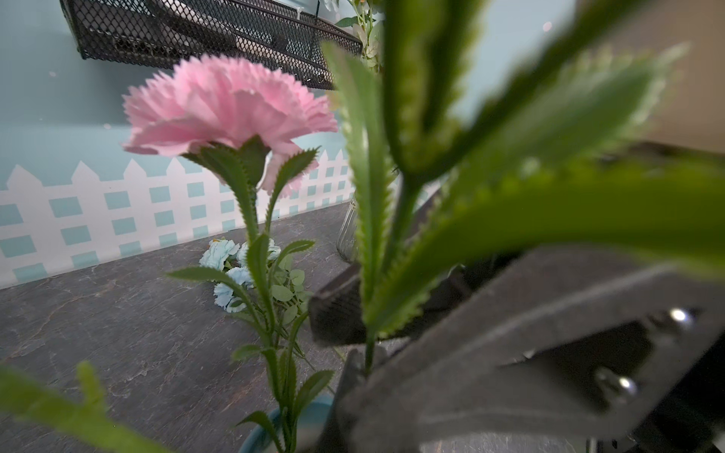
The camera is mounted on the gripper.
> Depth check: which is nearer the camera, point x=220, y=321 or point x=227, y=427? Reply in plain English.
In this photo, of point x=220, y=321 and point x=227, y=427, the one closer to the camera is point x=227, y=427.
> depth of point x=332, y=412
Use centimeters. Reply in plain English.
The range from the camera to point x=332, y=412 is 7 cm.
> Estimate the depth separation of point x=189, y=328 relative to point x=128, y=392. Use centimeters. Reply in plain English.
The depth of point x=189, y=328 minus the depth of point x=128, y=392 comes out to 8 cm.
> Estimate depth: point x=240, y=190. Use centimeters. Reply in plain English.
Point x=240, y=190 lies at roughly 10 cm from the camera.
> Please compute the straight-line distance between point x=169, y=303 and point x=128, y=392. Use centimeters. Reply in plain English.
As the crow flies, point x=169, y=303 to point x=128, y=392 is 13 cm.
